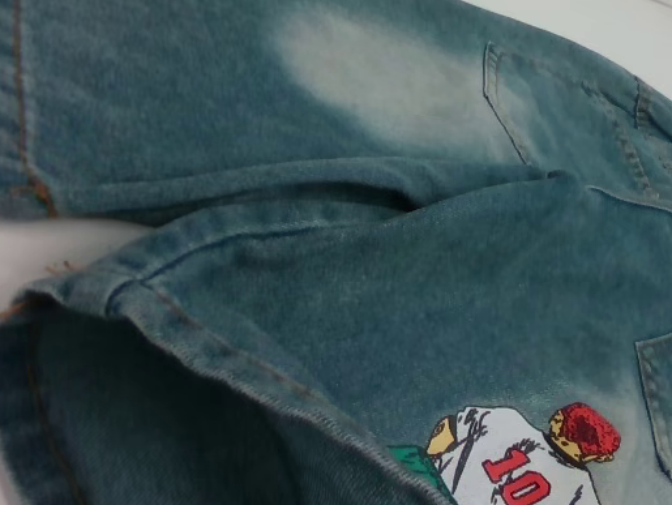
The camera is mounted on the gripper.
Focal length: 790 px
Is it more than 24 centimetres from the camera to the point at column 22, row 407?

no

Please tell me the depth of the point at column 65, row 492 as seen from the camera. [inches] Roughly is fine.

about 7 inches

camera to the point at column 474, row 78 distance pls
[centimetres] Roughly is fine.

about 41 centimetres

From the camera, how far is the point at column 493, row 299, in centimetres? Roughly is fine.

about 31 centimetres

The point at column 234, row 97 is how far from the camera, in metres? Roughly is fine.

about 0.30 metres

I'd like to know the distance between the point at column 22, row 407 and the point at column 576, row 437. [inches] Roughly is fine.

about 7 inches

